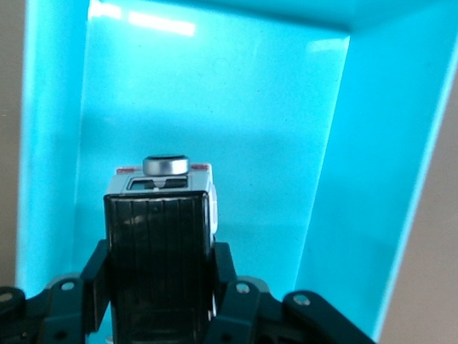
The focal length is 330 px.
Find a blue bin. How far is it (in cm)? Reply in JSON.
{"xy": [294, 69], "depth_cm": 28.4}
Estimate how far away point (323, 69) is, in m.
0.287
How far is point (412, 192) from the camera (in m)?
0.208
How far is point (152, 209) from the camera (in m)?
0.134
